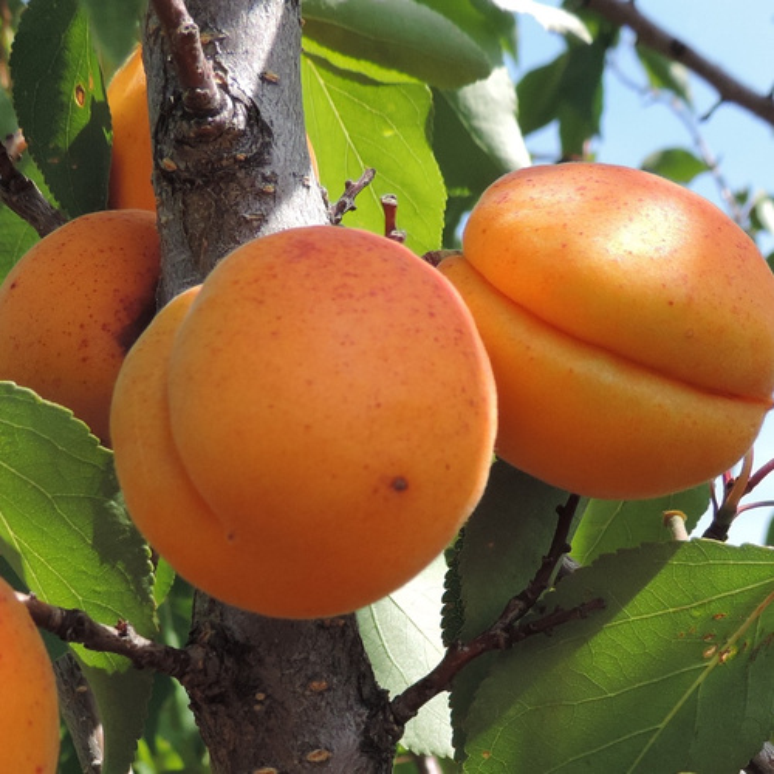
> Edge to edge, how wide is the small branch near 502,626?
About 4 mm
> Tell me how wide the apricot near 307,424 is.
About 46 mm
> What's the camera depth reading for the apricot near 307,424?
About 197 mm
